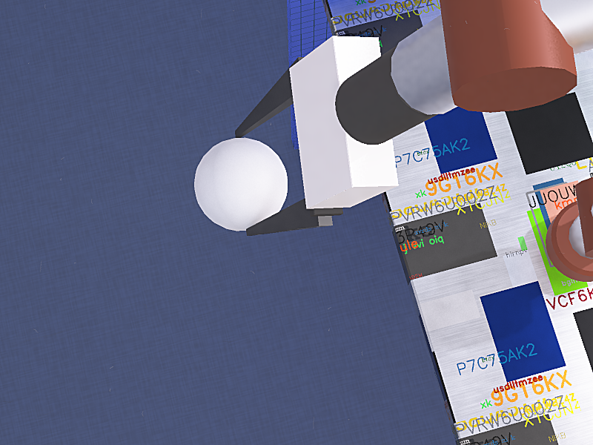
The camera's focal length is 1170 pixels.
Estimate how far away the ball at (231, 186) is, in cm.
83.0
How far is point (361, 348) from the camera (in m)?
1.959
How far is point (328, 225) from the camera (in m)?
0.722
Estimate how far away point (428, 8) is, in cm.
121.2
